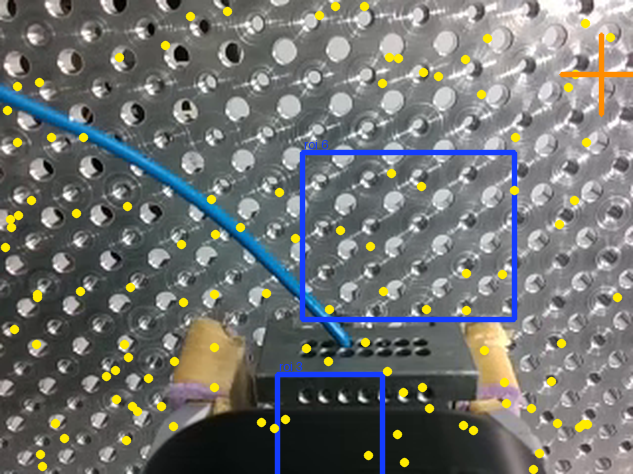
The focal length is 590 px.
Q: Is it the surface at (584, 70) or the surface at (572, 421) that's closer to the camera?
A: Closer: the surface at (584, 70)
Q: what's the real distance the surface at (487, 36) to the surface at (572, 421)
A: Best guess: 19.1 centimeters.
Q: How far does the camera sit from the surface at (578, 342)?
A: Somewhere near 27.8 centimeters.
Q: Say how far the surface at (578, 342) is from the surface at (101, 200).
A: 22.4 centimeters or so.
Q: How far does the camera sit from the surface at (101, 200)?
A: About 25.2 centimeters.
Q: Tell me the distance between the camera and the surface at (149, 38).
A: It's 23.4 centimeters away.
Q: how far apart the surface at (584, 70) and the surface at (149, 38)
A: I get 17.1 centimeters.
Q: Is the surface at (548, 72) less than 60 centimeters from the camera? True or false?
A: True.
